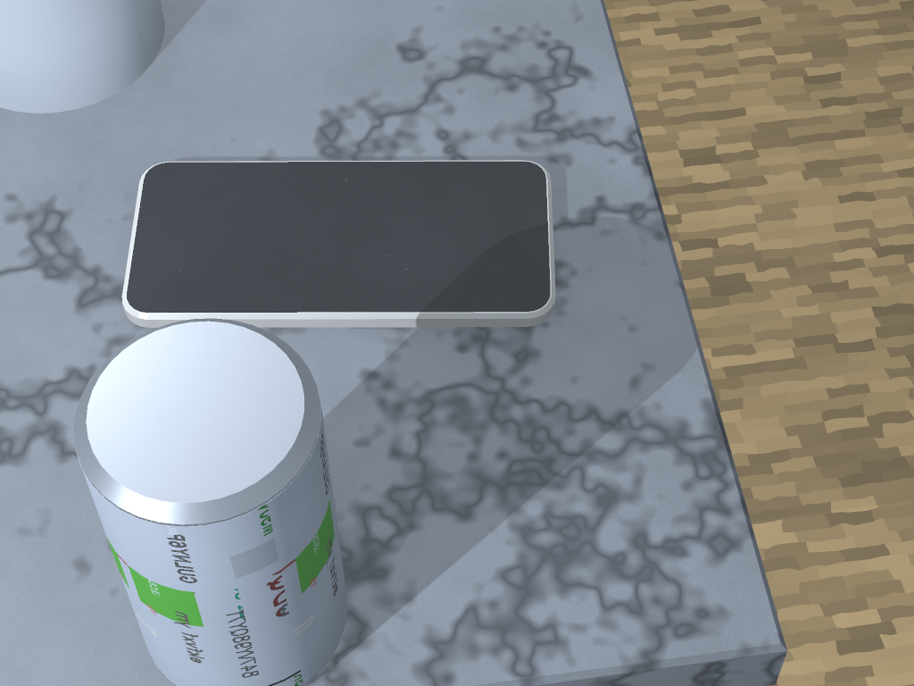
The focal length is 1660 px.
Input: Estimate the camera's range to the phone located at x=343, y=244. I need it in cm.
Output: Approximately 62.2 centimetres.
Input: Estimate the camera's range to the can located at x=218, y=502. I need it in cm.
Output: Approximately 42.7 centimetres.
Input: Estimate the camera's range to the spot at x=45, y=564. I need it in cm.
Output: Approximately 55.4 centimetres.
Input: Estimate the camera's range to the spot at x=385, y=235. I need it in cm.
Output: Approximately 62.5 centimetres.
